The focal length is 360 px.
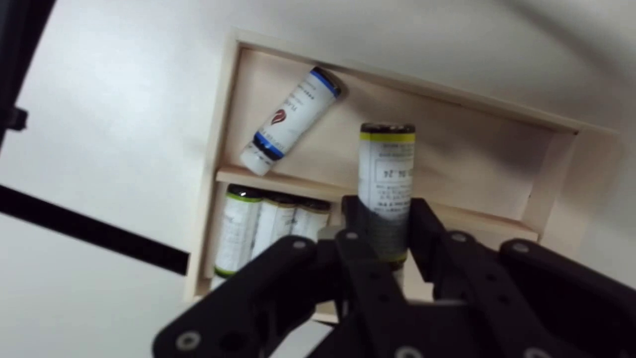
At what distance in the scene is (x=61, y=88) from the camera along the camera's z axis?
225 millimetres

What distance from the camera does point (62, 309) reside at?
0.261 meters

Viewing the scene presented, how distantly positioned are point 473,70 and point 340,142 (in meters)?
0.108

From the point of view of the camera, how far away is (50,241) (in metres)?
0.248

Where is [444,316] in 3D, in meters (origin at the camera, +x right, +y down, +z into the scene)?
(0.031, 0.034, 0.092)

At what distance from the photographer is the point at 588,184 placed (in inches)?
10.79

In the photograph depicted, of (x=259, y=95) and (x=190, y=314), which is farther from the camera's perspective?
(x=259, y=95)

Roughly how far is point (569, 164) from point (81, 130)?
338 millimetres

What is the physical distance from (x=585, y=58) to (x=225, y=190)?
28.0cm

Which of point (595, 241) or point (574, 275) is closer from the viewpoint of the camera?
point (574, 275)

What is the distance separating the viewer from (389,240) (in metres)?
0.155

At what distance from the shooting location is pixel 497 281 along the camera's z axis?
0.096 meters

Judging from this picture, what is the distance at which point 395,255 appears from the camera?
0.514ft

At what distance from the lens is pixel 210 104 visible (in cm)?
24.0

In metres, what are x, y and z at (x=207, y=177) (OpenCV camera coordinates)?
(-0.070, -0.002, 0.228)

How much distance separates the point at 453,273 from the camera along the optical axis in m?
0.109

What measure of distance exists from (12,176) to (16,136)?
0.087 ft

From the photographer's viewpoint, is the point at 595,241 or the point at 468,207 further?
the point at 595,241

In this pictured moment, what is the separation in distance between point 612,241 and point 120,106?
0.402 metres

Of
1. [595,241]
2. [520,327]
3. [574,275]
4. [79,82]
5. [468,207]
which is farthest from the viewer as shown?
[595,241]

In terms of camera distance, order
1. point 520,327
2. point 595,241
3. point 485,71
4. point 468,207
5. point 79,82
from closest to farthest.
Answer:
point 520,327 < point 79,82 < point 485,71 < point 468,207 < point 595,241

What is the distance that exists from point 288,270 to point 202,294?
0.549 feet

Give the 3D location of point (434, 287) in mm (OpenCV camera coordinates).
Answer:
(43, 40, 136)
